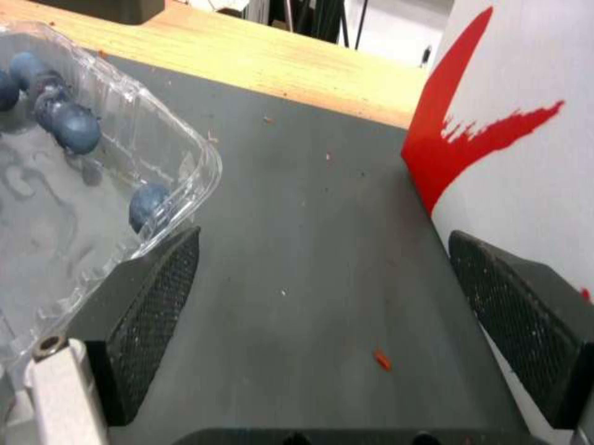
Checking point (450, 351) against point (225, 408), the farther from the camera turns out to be point (450, 351).
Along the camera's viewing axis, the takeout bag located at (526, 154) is five inches out.
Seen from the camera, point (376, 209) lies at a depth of eight inches.
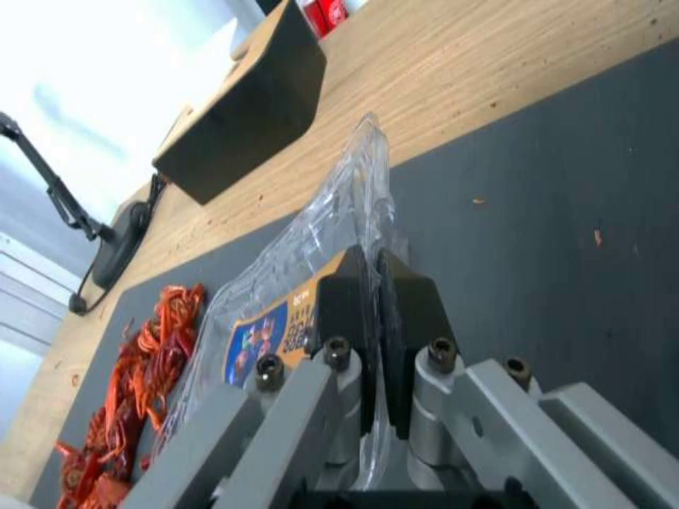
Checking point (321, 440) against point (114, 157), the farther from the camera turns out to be point (114, 157).
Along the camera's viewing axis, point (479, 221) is eight inches out.
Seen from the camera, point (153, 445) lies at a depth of twelve inches.
